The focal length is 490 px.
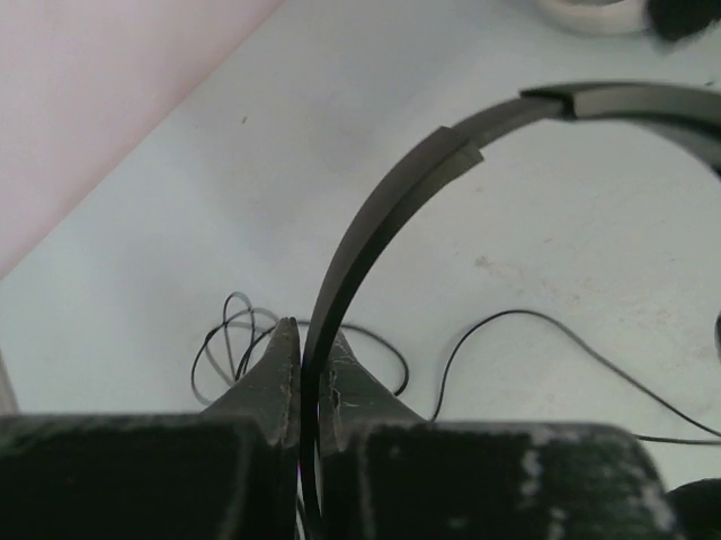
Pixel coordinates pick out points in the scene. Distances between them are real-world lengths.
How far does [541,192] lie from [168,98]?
0.470m

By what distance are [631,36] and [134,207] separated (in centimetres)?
56.2

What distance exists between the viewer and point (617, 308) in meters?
0.394

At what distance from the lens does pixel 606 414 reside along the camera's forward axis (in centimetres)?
37.3

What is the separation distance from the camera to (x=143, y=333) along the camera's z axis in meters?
0.522

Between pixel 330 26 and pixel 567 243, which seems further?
pixel 330 26

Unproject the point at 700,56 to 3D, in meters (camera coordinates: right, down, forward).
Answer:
(0.289, -0.183, 0.437)

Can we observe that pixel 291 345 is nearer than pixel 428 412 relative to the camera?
Yes

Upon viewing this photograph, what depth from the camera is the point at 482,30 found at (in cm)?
51.2

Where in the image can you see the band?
(403,191)

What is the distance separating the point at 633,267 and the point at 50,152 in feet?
2.071

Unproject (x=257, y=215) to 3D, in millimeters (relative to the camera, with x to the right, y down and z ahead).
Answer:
(-114, -60, 526)

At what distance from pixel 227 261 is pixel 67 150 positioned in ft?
0.871

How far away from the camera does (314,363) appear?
10.3cm

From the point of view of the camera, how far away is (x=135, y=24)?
1.728 ft

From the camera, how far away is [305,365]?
10.3cm

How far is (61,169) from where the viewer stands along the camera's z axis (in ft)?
1.911
